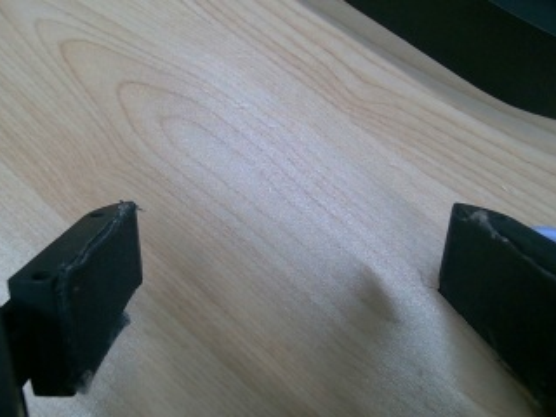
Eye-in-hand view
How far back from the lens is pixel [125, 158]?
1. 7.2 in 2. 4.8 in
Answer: 2
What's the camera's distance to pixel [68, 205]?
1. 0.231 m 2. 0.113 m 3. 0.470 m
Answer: 2
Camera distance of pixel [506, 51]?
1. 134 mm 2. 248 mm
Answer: 1
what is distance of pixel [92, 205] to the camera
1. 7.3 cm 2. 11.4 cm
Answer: 2
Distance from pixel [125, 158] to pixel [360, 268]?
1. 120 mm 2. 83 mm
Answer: 2
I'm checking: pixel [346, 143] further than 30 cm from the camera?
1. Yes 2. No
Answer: 2
